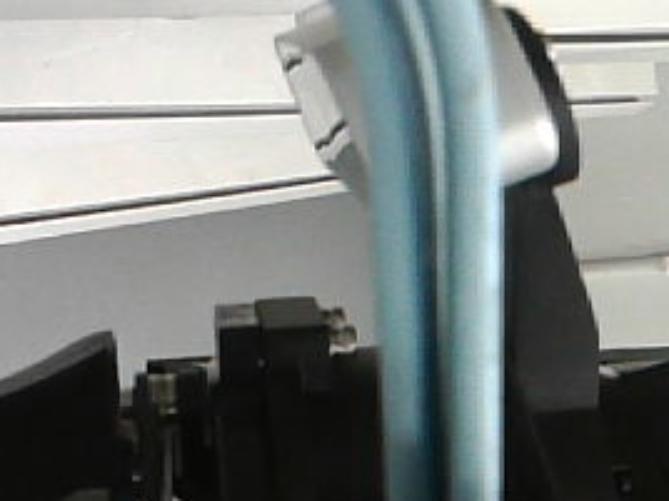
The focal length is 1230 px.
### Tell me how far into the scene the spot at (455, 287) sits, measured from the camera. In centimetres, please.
about 9.2cm

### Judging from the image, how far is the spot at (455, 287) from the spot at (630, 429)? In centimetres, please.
about 11.7cm

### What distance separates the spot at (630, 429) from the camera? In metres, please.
about 0.198m

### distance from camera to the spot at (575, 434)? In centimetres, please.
about 18.7cm

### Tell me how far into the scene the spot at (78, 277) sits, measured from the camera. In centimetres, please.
about 120.9cm

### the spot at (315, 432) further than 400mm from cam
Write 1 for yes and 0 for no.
0

